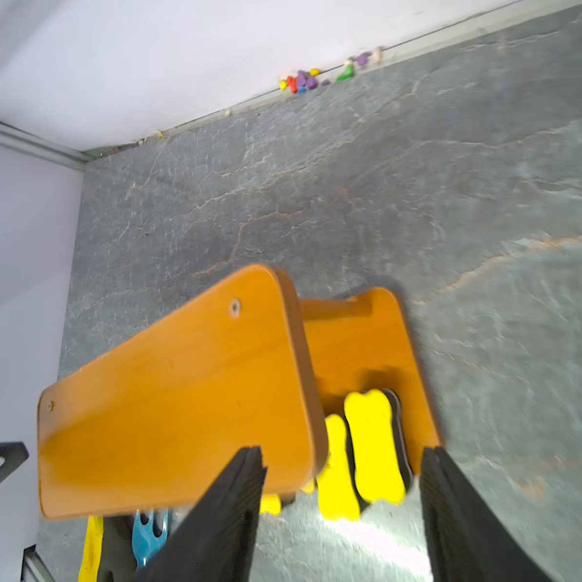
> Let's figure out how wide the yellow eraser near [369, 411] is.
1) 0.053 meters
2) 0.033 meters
2
